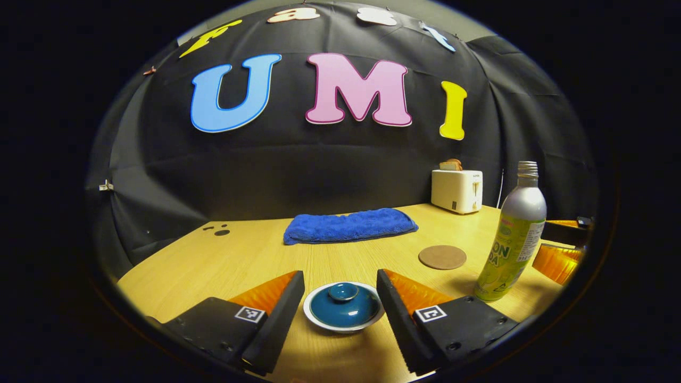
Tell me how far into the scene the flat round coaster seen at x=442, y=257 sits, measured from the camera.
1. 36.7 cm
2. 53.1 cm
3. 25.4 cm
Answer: 3
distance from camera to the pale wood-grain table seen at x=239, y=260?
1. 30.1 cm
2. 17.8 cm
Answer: 1
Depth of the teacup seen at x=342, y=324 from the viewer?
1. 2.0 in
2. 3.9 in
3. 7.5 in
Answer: 2
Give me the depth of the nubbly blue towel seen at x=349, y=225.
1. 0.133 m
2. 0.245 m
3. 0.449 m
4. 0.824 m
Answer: 3
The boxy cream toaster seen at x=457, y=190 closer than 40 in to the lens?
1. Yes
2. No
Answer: 1
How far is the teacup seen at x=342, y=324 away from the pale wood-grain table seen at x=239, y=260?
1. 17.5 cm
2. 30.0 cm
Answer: 2
